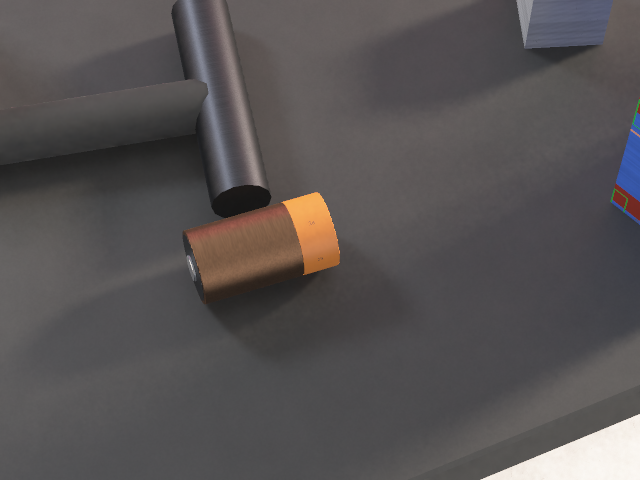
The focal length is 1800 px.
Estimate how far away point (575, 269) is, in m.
0.793
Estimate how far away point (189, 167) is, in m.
0.819
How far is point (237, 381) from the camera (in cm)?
76.3
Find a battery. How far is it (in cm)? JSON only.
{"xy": [261, 247], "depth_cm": 76.1}
